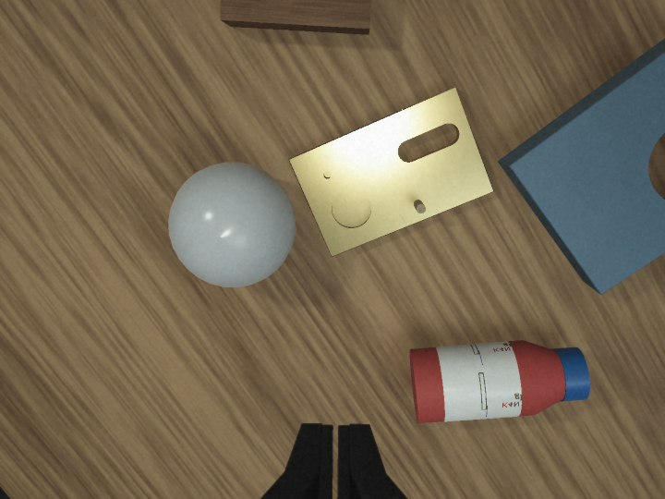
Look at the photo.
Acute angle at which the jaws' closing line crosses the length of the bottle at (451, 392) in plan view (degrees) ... 7
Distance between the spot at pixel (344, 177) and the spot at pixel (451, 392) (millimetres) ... 133
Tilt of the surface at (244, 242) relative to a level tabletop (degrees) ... 23
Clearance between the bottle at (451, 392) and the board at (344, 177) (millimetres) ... 68
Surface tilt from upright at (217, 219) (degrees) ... 74
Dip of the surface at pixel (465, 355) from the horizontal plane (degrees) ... 72
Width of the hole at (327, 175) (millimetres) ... 4
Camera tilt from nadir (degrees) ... 14
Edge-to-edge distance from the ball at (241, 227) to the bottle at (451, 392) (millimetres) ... 92
